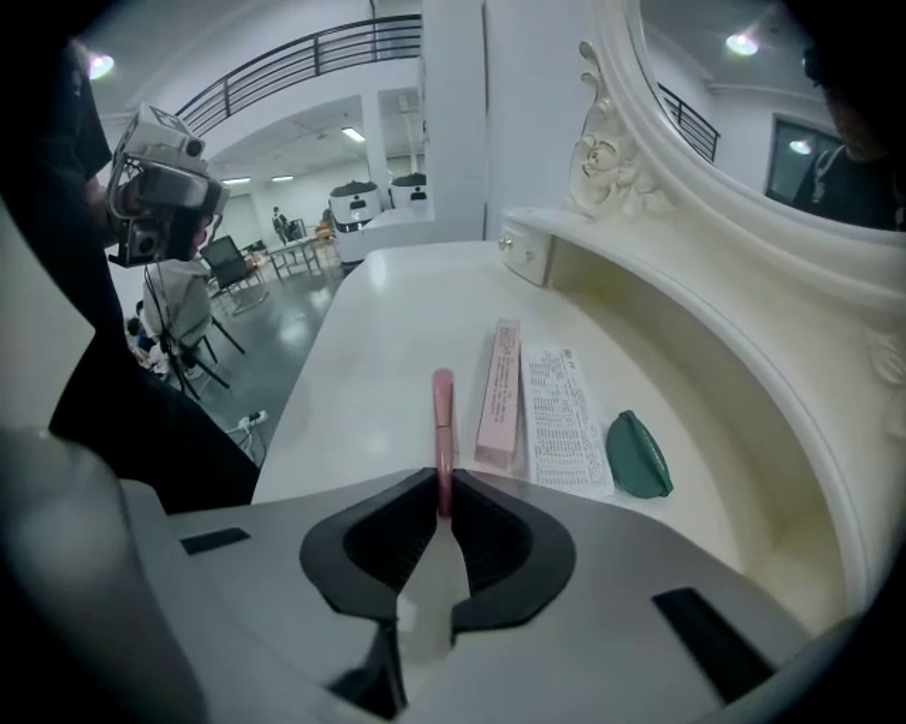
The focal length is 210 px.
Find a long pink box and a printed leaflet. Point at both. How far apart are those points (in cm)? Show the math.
Long pink box: at (500, 396), depth ~ 13.2 cm
Printed leaflet: at (566, 417), depth ~ 12.5 cm
Offset across the image ~ 4.5 cm
Depth offset = 13.2 - 12.5 = 0.7 cm
Distance = sqrt(offset across the image**2 + depth offset**2) = sqrt(4.5**2 + 0.7**2) = 4.6 cm
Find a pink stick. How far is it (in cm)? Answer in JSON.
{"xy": [442, 417], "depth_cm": 13.2}
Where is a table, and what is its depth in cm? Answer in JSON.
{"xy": [354, 369], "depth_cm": 18.1}
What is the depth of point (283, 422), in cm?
14.1
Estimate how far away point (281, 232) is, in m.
3.064
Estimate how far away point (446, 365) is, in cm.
18.2
